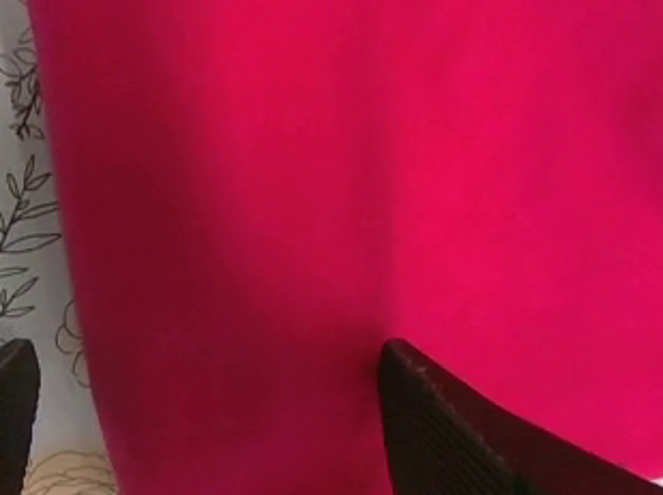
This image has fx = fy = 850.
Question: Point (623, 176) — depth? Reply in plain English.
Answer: The estimated depth of point (623, 176) from the camera is 15.1 cm.

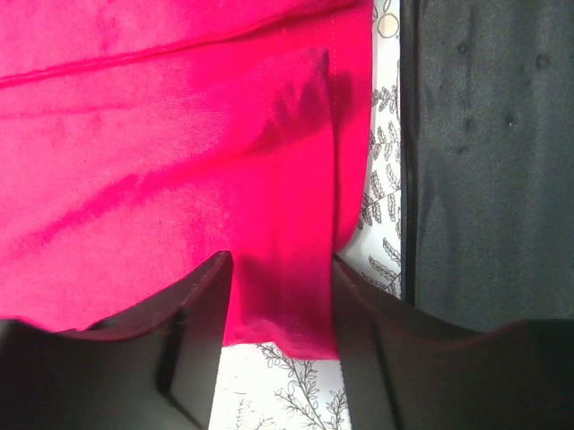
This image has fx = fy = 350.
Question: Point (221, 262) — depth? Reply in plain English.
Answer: The estimated depth of point (221, 262) from the camera is 13.1 cm.

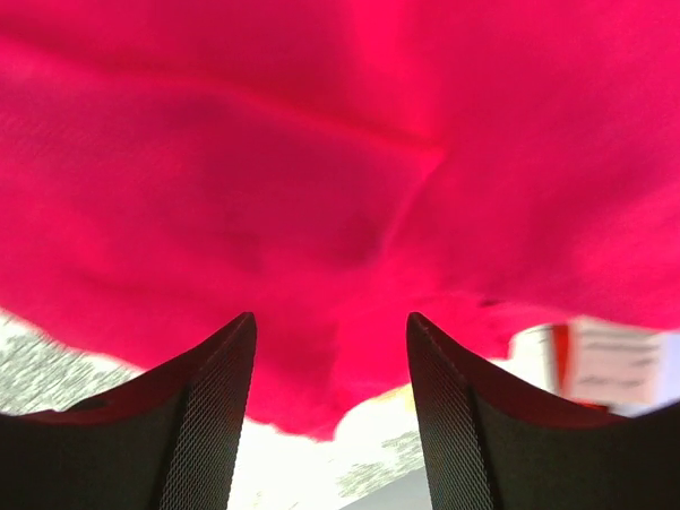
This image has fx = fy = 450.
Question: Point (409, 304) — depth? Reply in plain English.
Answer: The estimated depth of point (409, 304) from the camera is 18.4 cm.

